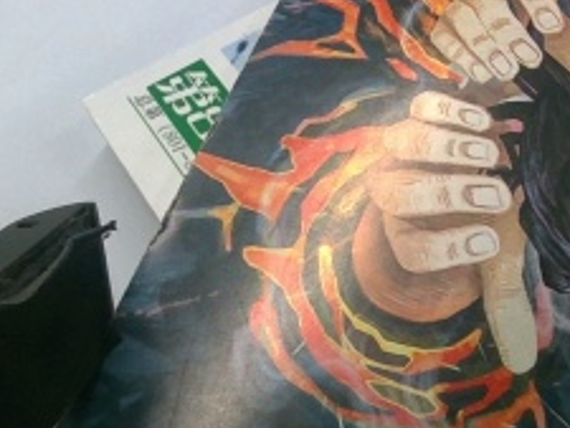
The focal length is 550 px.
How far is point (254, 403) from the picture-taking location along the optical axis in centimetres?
7.9

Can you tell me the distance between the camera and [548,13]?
0.12m

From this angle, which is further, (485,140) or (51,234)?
(485,140)

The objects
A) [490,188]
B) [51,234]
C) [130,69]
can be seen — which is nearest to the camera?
[51,234]

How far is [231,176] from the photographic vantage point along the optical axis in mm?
94

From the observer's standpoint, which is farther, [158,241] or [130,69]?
[130,69]

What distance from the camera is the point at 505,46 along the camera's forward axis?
0.11 m

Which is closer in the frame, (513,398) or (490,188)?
(513,398)

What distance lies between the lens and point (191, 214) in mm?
92

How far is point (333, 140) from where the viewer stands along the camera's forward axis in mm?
107

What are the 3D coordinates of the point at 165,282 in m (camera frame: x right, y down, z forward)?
(-0.018, 0.011, 0.088)

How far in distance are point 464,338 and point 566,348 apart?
20 mm

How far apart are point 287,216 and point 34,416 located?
0.04 meters

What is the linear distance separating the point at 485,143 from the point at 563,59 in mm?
29

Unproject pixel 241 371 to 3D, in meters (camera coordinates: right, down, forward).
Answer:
(-0.006, 0.023, 0.081)

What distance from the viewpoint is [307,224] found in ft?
0.29

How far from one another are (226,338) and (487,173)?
0.189ft

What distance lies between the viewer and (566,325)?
0.09 m

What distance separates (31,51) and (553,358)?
0.14 metres

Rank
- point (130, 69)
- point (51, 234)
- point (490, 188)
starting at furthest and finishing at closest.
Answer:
point (130, 69) → point (490, 188) → point (51, 234)

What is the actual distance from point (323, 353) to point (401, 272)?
0.02m

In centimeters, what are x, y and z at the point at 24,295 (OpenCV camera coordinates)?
(-3.1, 1.0, 6.8)

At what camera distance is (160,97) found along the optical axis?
0.397ft
